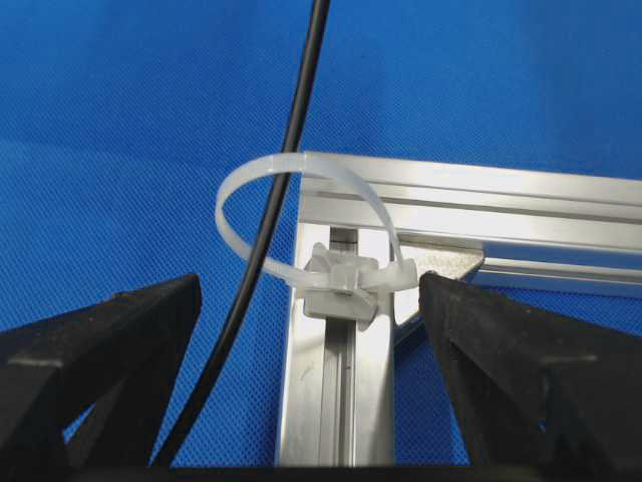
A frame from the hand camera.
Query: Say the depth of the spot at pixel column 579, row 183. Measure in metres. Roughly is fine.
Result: Around 0.21 metres.
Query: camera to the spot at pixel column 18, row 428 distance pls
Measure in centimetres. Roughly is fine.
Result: Around 8 centimetres.
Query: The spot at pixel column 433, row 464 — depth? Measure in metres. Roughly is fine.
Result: Around 0.19 metres.
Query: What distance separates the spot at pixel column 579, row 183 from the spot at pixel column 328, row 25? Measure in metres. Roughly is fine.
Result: Around 0.14 metres.
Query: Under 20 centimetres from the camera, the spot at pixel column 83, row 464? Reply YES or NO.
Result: YES.
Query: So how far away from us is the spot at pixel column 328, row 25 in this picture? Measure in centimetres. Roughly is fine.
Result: Around 29 centimetres.
